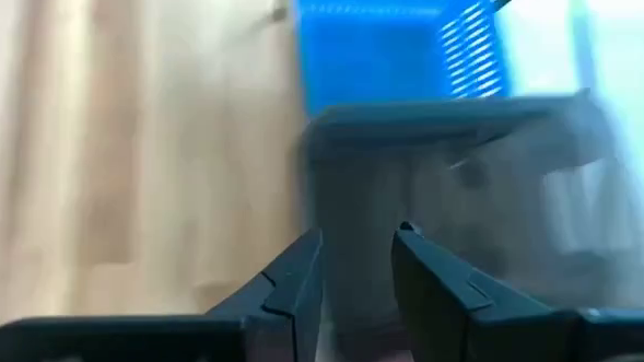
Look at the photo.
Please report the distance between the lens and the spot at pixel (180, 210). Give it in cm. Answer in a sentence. From the viewpoint of this photo, the spot at pixel (180, 210) is 28.0 cm away.
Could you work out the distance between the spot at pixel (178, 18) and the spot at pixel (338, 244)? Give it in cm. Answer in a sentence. The Euclidean distance from the spot at pixel (178, 18) to the spot at pixel (338, 244) measures 23.5 cm.
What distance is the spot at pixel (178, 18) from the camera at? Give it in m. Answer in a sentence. The spot at pixel (178, 18) lies at roughly 0.300 m from the camera.
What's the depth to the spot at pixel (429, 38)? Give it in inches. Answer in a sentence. The spot at pixel (429, 38) appears at a camera distance of 14.1 in.
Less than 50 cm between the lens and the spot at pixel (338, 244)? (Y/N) Y
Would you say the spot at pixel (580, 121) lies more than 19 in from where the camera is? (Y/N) N
